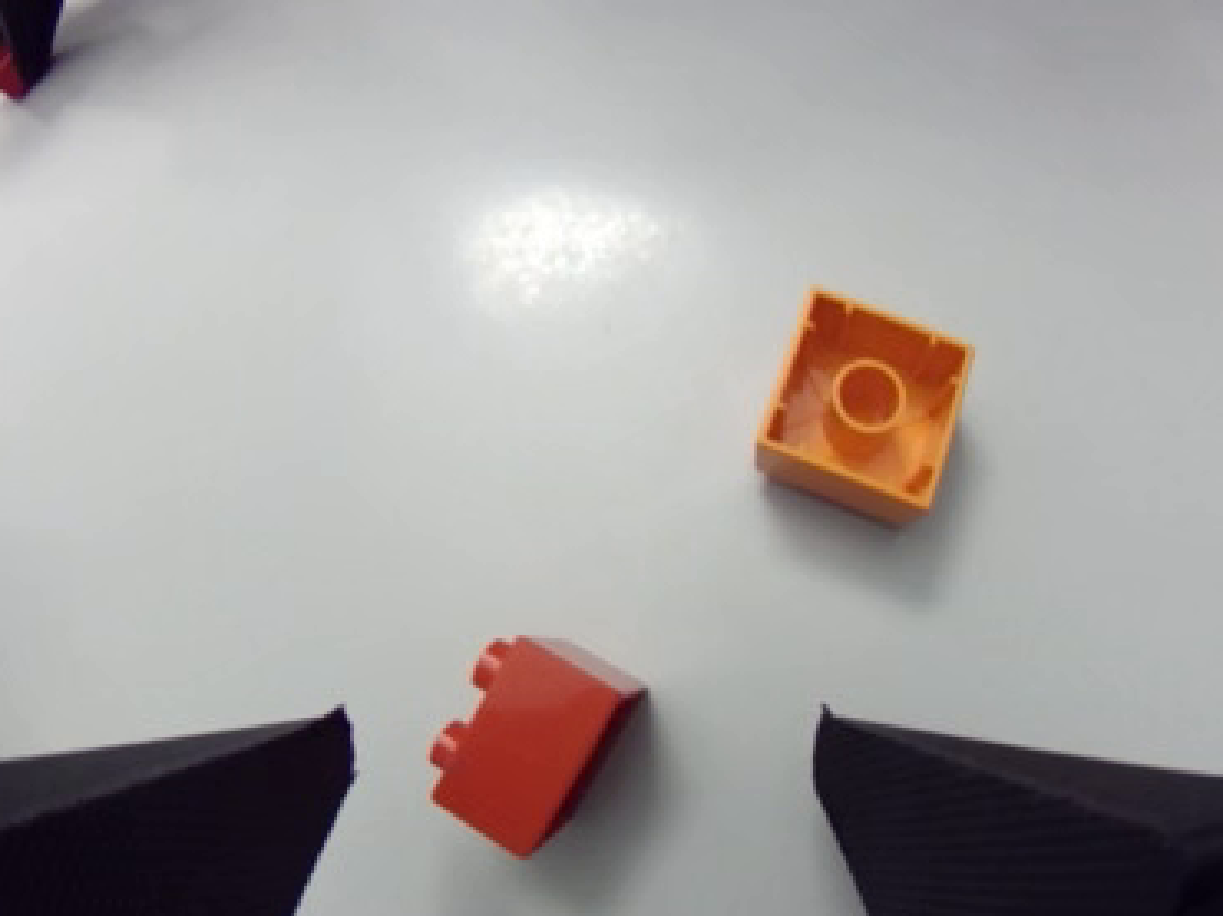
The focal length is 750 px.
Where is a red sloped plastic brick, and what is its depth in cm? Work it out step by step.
Location: (540, 745)
Opposite edges: (475, 705), (587, 775)
Size in pixels = √((587 - 475)² + (775 - 705)²) = 132 px
Physical size ≈ 2.1 cm
Distance = focal length × physical size / size in pixels = 750 × 2.1 / 132 = 11.9 cm
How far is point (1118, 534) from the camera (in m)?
0.125
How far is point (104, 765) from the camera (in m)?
0.065
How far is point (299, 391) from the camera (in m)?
0.169
